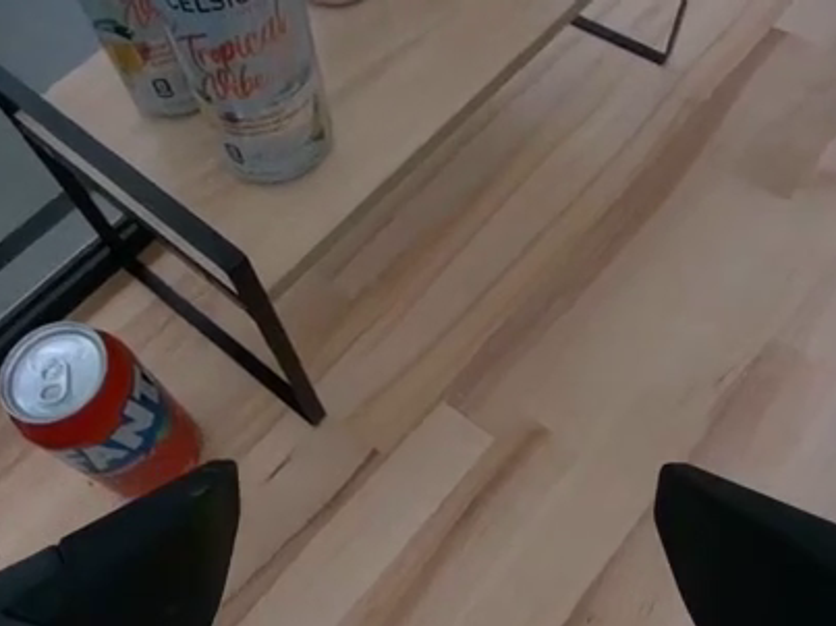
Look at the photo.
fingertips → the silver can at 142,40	11.5 in
